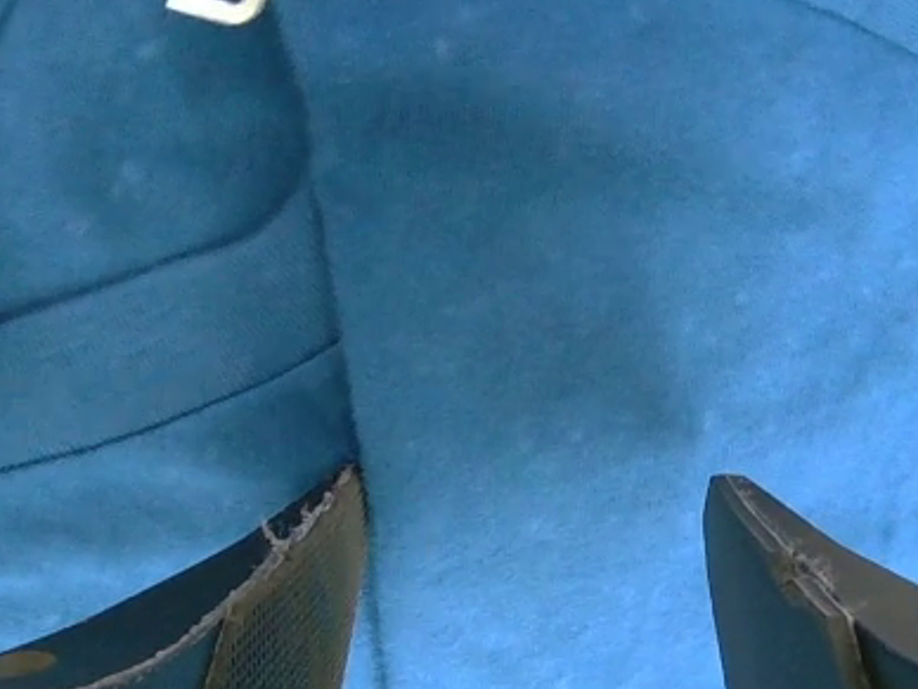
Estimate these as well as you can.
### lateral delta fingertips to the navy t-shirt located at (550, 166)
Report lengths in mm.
Right by 2 mm

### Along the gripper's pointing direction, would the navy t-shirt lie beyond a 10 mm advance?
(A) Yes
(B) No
A

